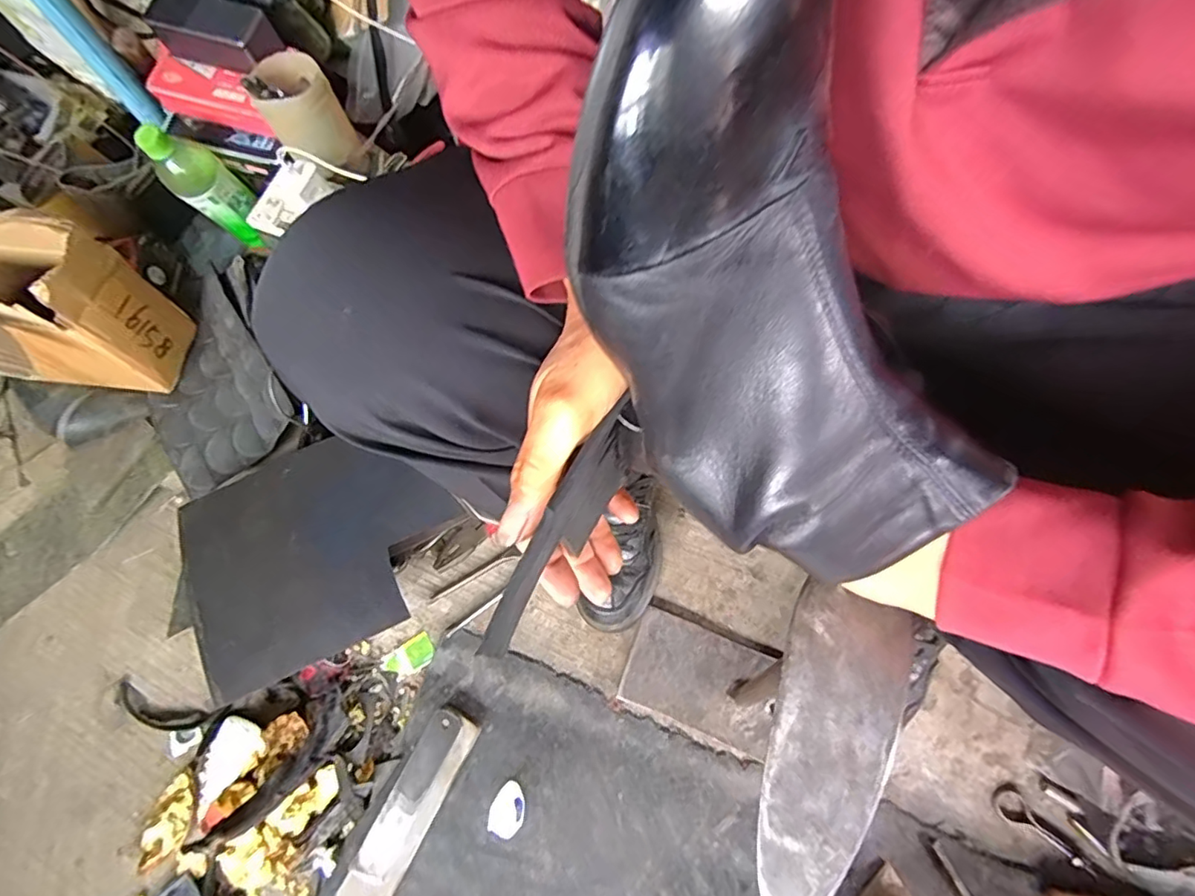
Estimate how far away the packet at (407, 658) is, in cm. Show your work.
Edges: (383, 670), (430, 637)
Real span ~ 6.3 cm
Span in the image = sqrt((430 - 383)**2 + (670 - 637)**2) = 57 px
Focal length ~ 570 px
Distance = focal length * real span / span in the image = 570 * 6.3 / 57 = 63.0 cm
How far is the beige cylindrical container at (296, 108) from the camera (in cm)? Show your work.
Edges: (265, 58), (345, 167)
Real span ~ 15.0 cm
Span in the image = sqrt((345 - 265)**2 + (167 - 58)**2) = 135 px
Distance = focal length * real span / span in the image = 570 * 15.0 / 135 = 63.3 cm
